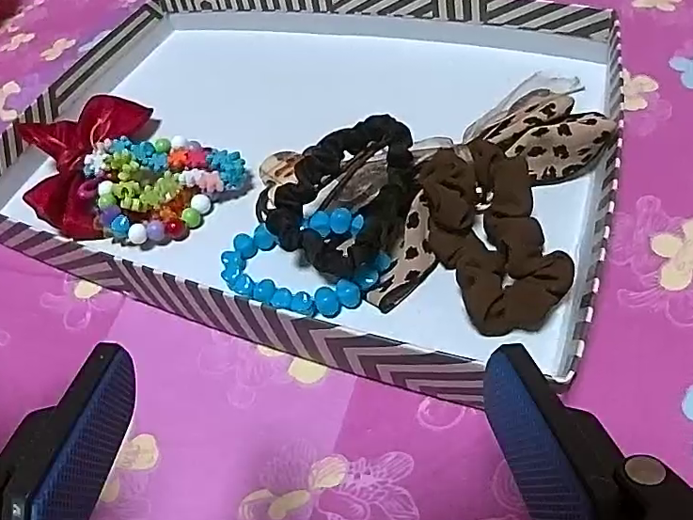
1. In 'from the camera, the red velvet bow @ (57, 199) is on the ___ of the brown scrunchie @ (538, 275)', which option is incorrect, right or left?
Right.
2. If the red velvet bow @ (57, 199) were moved halfway toward the black scrunchie @ (282, 212), would it then be left of the black scrunchie @ (282, 212) in the camera's view?
Yes.
3. Which way in the image should the brown scrunchie @ (538, 275) be dragged so it ends up nearer the black scrunchie @ (282, 212), right or left?
Left.
4. If a fog effect that thickens with distance were added to this image, which of the brown scrunchie @ (538, 275) or the red velvet bow @ (57, 199) would look more washed out?
The red velvet bow.
5. Towing the red velvet bow @ (57, 199) and the brown scrunchie @ (538, 275) away from the lens together, is the brown scrunchie @ (538, 275) the trailing one?
Yes.
